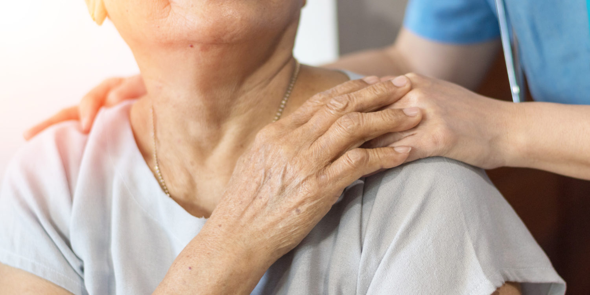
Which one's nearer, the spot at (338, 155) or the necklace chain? The spot at (338, 155)
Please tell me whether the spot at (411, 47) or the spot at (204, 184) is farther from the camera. The spot at (411, 47)
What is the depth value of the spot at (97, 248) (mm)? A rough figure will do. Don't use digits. Four hundred seventy-eight millimetres
